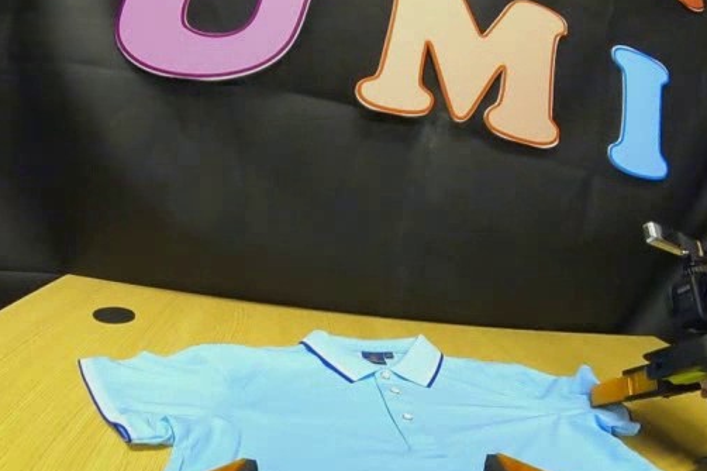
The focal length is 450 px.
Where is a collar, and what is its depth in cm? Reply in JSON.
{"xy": [414, 363], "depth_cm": 48.6}
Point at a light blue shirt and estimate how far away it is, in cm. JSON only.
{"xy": [383, 412], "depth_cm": 38.4}
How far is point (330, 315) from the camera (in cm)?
64.3
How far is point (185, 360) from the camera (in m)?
0.411
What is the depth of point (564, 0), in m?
0.576
